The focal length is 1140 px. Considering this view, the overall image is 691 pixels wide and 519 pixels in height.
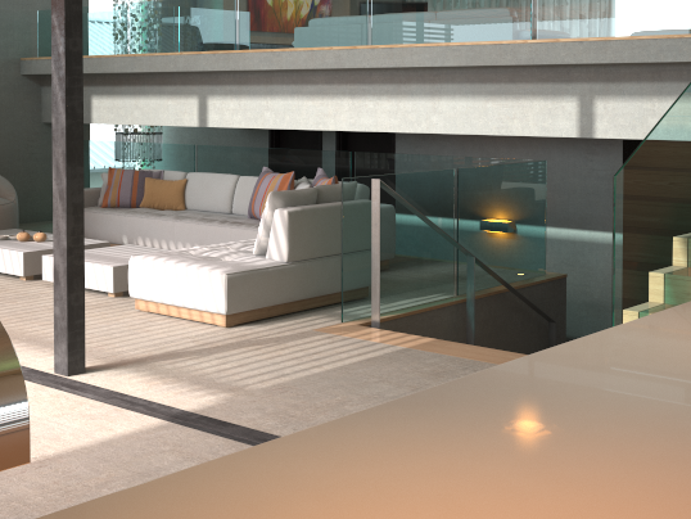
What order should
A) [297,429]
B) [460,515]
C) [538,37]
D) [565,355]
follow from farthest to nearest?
1. [538,37]
2. [297,429]
3. [565,355]
4. [460,515]

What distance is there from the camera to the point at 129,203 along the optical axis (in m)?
11.3

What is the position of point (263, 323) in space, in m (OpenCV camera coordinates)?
(-0.55, 0.42, 7.74)

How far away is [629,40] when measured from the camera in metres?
8.28

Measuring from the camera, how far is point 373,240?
7.65 meters

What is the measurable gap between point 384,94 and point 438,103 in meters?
0.59

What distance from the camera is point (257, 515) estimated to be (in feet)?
5.88

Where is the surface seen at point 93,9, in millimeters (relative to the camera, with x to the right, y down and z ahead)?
(-2848, -2809, 12509)

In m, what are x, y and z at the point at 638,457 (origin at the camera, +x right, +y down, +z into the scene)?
(0.52, 0.35, 2.09)

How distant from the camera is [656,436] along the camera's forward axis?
2220 mm

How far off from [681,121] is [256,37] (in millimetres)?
5339

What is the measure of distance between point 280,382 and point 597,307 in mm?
5453

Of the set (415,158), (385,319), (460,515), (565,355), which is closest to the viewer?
(460,515)

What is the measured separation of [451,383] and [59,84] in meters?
4.09

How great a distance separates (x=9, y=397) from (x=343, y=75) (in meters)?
9.47

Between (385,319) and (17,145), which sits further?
(17,145)

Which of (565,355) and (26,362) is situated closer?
(565,355)

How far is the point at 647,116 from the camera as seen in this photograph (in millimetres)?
8574

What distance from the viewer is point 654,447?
2.15m

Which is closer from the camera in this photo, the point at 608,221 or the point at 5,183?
the point at 608,221

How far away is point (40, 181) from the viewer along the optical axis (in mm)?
13549

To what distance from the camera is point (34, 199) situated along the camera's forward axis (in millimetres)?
13513

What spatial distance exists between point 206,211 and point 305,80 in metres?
1.61
